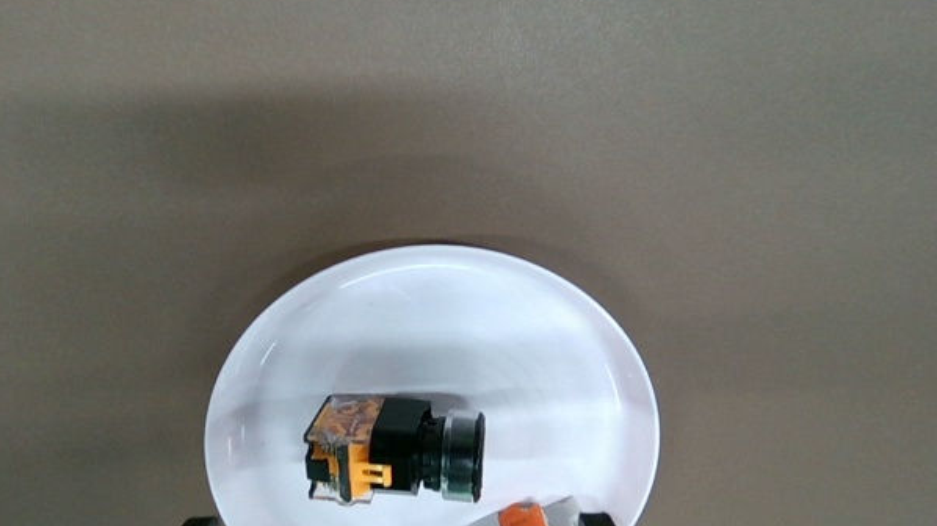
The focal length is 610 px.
1. Is the plate near (436, 318) located left or right of the gripper in the camera view?
right
2. The plate near (436, 318) doesn't move. Which direction in the frame, up or down, does the switch near (389, 451) have to travel to reach it?
up
